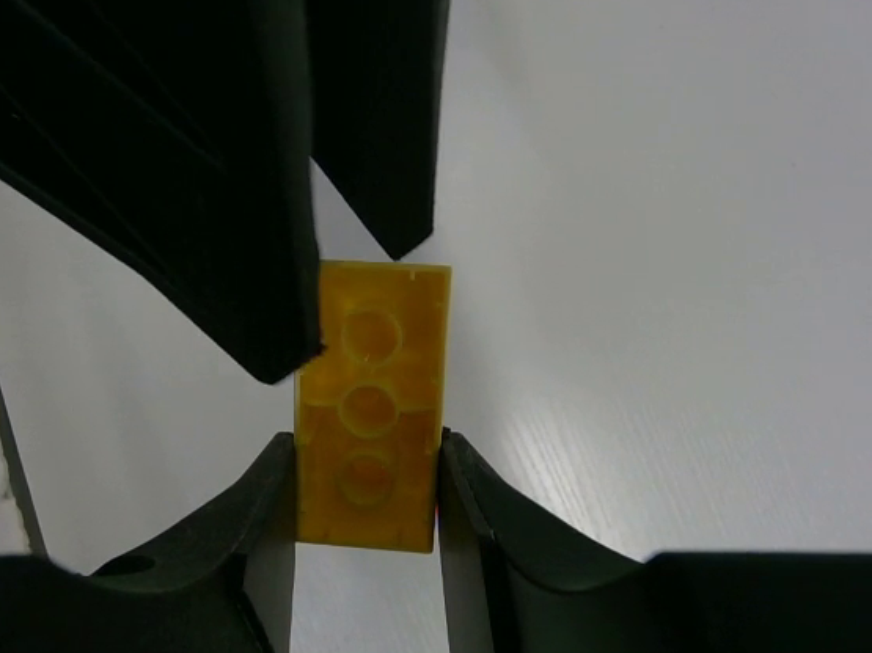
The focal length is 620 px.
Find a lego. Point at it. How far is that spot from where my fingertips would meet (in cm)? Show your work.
Where the fingertips would meet: pixel (369, 447), depth ≈ 14.9 cm
Lego: pixel (373, 385), depth ≈ 13.0 cm
Ahead = object depth - fingertip depth = 13.0 - 14.9 = -1.9 cm
Right of the fingertips ≈ 0.1 cm
Down from the fingertips ≈ -1.6 cm
Total distance = √(ahead² + right² + down²) = √((-1.9)² + 0.1² + (-1.6)²) = 2.5 cm
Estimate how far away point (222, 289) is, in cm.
10.0
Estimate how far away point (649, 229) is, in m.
0.330
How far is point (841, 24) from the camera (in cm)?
32.5
